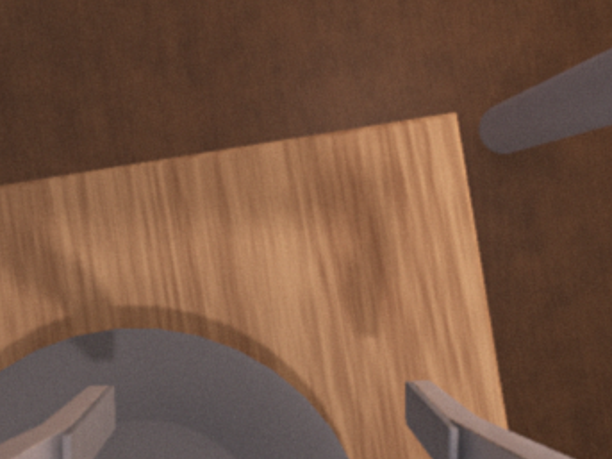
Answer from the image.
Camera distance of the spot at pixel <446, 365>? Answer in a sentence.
The depth is 20.9 centimetres.
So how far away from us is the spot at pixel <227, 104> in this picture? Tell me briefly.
Depth: 87.0 centimetres.
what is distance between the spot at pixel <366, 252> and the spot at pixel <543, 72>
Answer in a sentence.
I'd say 87.7 centimetres.
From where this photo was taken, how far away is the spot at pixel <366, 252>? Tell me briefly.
About 20.5 centimetres.
